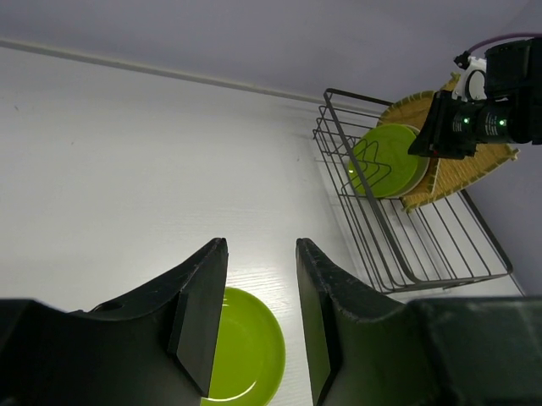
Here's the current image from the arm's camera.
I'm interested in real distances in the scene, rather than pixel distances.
how far away is the spot at <110, 156> from the spot at <316, 225> -> 0.343m
The spot at <129, 187> — depth? -> 0.466m
What distance is there between the spot at <129, 187> and the spot at <428, 253>? -> 0.560m
